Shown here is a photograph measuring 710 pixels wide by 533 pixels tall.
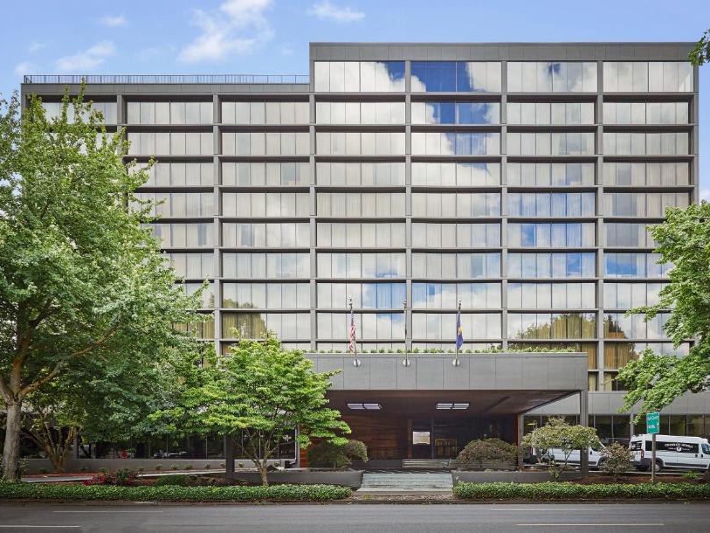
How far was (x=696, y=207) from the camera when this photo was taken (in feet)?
82.5

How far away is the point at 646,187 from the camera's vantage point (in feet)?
175

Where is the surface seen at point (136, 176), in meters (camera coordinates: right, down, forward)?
(-8.89, -3.69, 27.31)

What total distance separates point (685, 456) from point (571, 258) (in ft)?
64.1

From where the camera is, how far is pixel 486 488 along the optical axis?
23056mm

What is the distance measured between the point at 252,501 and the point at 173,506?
2.66m

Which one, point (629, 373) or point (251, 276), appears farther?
point (251, 276)

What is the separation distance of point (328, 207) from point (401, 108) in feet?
33.6

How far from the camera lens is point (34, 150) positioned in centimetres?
2341

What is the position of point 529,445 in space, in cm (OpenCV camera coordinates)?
(732, 748, 2728)

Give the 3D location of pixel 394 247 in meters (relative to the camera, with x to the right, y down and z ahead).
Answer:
(3.26, -1.55, 54.25)

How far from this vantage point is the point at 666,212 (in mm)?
26165

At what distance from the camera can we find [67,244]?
22830 millimetres

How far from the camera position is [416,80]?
180 feet

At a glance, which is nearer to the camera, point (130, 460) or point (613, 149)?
point (130, 460)

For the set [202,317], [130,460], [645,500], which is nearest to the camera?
[645,500]

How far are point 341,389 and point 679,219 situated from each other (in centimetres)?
1597

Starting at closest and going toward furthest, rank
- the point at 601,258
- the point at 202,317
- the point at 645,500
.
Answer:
the point at 645,500
the point at 202,317
the point at 601,258

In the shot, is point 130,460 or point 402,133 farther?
point 402,133

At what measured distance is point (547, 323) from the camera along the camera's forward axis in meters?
53.3

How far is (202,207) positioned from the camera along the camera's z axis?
5487 cm

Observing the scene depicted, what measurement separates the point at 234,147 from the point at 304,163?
5.90m

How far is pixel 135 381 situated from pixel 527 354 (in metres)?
16.3
